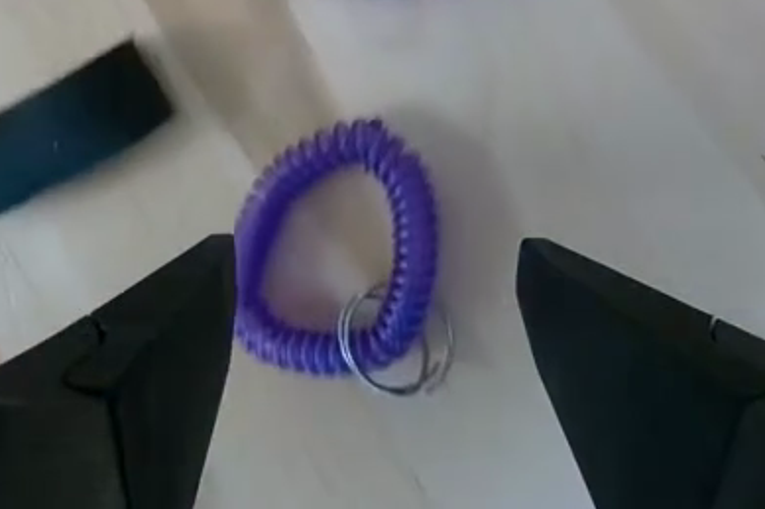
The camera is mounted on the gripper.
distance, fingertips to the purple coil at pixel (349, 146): 1.3in
